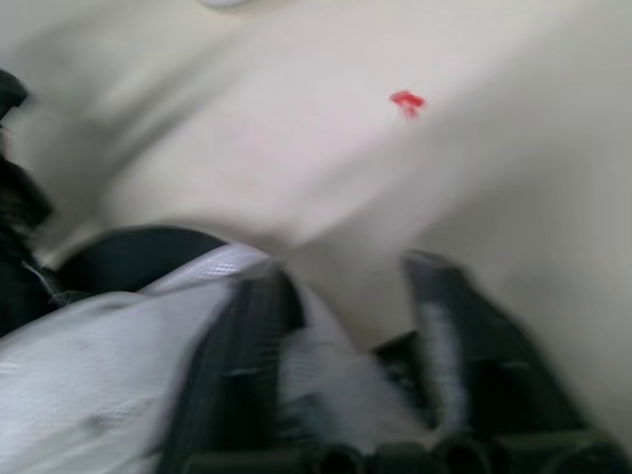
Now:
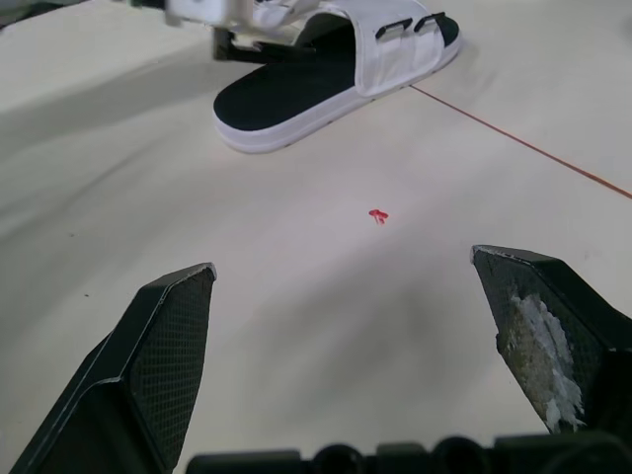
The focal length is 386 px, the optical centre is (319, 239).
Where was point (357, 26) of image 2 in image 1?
out of view
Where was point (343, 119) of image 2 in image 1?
out of view
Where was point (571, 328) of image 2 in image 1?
on the gripper
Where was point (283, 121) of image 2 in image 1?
out of view
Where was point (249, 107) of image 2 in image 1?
out of view
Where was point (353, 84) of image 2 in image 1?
out of view
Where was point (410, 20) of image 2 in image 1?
out of view
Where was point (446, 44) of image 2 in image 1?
out of view
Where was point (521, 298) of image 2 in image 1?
on the gripper
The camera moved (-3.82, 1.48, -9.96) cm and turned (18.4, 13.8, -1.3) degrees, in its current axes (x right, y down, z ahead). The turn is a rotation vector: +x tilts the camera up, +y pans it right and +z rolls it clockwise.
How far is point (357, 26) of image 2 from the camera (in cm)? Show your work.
Same point in image 1: out of view, so can't triangulate
Estimated depth ~ 27.6 cm
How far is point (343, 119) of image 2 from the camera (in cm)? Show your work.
Same point in image 1: out of view, so can't triangulate
Estimated depth ~ 29.2 cm
